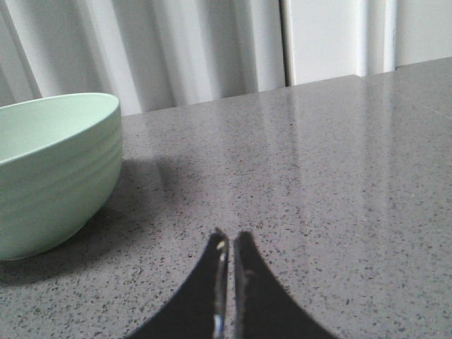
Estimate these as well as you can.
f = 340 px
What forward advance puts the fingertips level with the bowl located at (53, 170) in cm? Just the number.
11.0
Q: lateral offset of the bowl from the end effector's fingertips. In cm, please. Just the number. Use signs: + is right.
-11.2
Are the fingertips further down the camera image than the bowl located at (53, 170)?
yes
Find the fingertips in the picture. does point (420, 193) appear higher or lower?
higher
